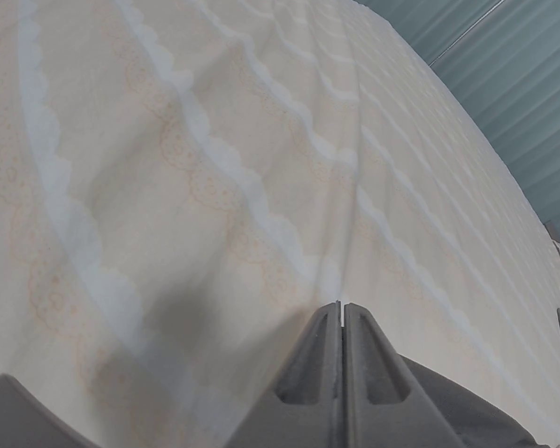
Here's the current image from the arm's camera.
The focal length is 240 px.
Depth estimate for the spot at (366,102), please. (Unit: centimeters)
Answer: Estimated at 24.5 centimeters.
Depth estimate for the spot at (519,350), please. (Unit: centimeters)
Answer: Estimated at 19.5 centimeters.
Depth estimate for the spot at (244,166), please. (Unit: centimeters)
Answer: Estimated at 13.3 centimeters.
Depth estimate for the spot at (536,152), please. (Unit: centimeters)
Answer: Estimated at 85.5 centimeters.
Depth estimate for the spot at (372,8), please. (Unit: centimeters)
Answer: Estimated at 99.7 centimeters.
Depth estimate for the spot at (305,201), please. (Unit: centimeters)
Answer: Estimated at 14.4 centimeters.
